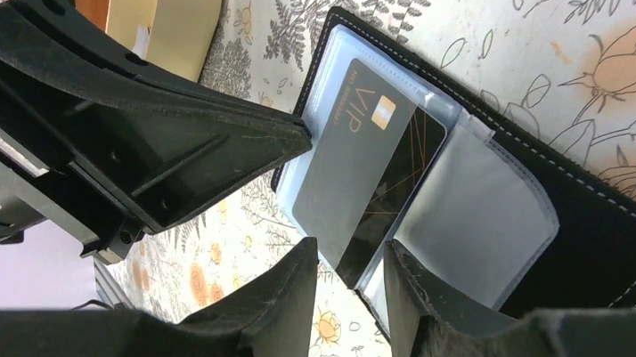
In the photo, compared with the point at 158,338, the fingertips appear higher.
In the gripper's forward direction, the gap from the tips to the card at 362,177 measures 0.027m.
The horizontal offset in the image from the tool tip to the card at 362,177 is 0.005m to the right.
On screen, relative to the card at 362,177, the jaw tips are lower.
